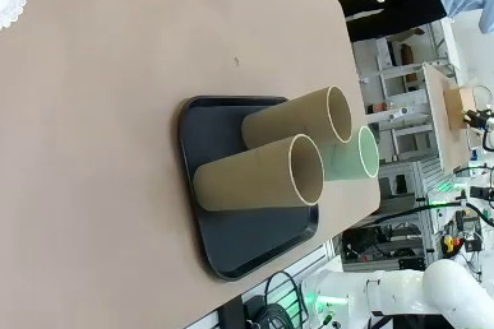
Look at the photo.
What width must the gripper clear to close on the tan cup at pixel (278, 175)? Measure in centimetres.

7.1 centimetres

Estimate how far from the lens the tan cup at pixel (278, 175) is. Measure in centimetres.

Depth: 52.5 centimetres.

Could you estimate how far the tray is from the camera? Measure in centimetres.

That's 69.0 centimetres.

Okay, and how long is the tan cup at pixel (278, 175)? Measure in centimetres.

I make the tan cup at pixel (278, 175) about 17.2 centimetres.

